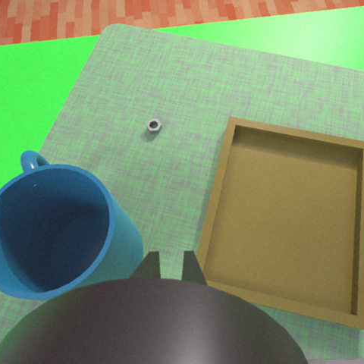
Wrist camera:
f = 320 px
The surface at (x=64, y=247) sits 11 in from the camera.
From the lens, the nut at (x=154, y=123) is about 12 in away.
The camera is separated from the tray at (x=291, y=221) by 10 in.
